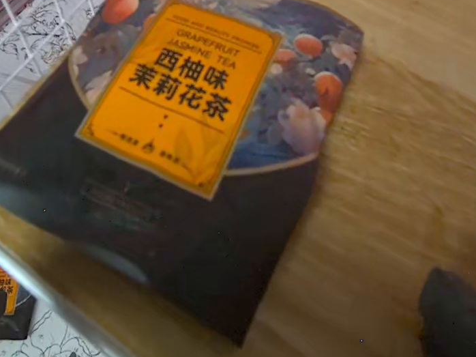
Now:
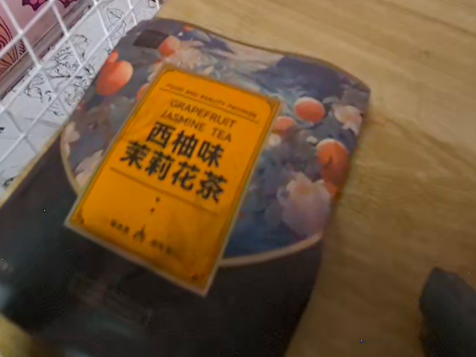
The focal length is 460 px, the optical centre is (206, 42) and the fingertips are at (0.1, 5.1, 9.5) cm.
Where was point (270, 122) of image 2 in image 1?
[272, 53]
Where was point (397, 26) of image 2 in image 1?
out of view
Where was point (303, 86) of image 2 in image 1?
[302, 24]
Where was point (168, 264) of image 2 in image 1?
[176, 172]
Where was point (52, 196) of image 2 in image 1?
[63, 110]
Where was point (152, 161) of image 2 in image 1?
[160, 82]
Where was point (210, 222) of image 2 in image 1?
[216, 137]
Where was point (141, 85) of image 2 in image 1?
[147, 15]
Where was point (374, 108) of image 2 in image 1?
[366, 48]
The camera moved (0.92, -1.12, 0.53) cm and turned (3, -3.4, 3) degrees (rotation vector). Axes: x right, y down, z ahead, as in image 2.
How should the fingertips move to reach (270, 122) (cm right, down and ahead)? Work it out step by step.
Same point in image 1: (272, 53)
Lens distortion: small, but non-square pixels can throw off triangulation
Estimated depth: about 12.1 cm
Right of the camera = (x - centre x) * depth / focal length = (270 - 206) * 12.1 / 460 = 1.7 cm
Down from the camera = (y - centre y) * depth / focal length = (122 - 42) * 12.1 / 460 = 2.1 cm
From the fingertips = (right, down, depth) - fingertips = (1.7, 2.1, 12.1) - (0.1, 5.1, 9.5) = (1.6, -3.0, 2.6) cm
Between the fingers? no
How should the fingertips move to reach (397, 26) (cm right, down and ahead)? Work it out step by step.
Same point in image 1: out of view, so can't triangulate
Estimated depth: about 14.7 cm
Right of the camera = (x - centre x) * depth / focal length = (397 - 206) * 14.7 / 460 = 6.1 cm
Down from the camera = (y - centre y) * depth / focal length = (26 - 42) * 14.7 / 460 = -0.5 cm
From the fingertips = (right, down, depth) - fingertips = (6.1, -0.5, 14.7) - (0.1, 5.1, 9.5) = (6.0, -5.6, 5.2) cm
Between the fingers? no
